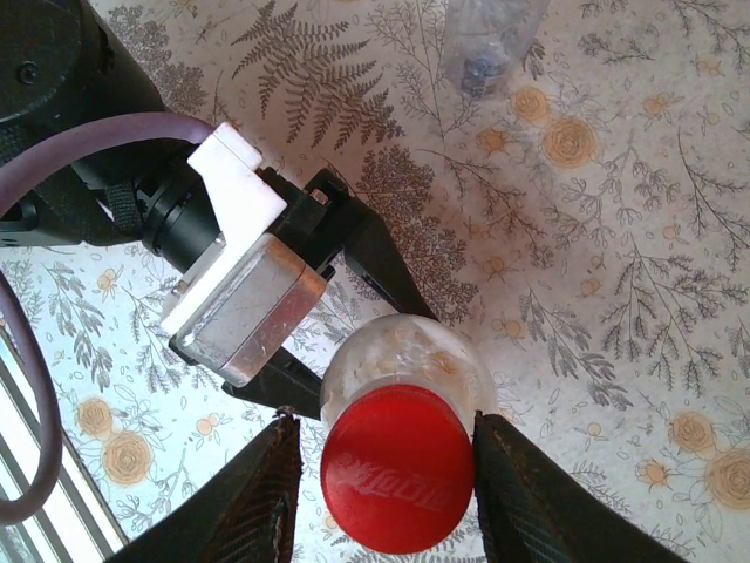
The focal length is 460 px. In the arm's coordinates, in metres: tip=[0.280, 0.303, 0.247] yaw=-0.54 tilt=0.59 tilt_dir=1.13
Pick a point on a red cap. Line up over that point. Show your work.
Red cap: at (396, 472)
Going straight down, the gripper lands at: (386, 438)
Error right in the image ≈ 0.003 m
Error up in the image ≈ -0.004 m
Image right, in the arm's axes = (cos(yaw), sin(yaw)) = (cos(-0.54), sin(-0.54)) = (0.858, -0.514)
Image up, in the arm's axes = (-sin(yaw), cos(yaw)) = (0.514, 0.858)
Move = error right · image right + error up · image up = 0.003 · (0.858, -0.514) + (-0.004) · (0.514, 0.858) = (0.001, -0.005) m
Target = tip + move = (0.280, 0.303) + (0.001, -0.005) = (0.281, 0.298) m
Length of the move = √(0.001² + (-0.005)²) = 0.005 m
Already lined up (within 0.02 m)? 0.005 < 0.02, so yes
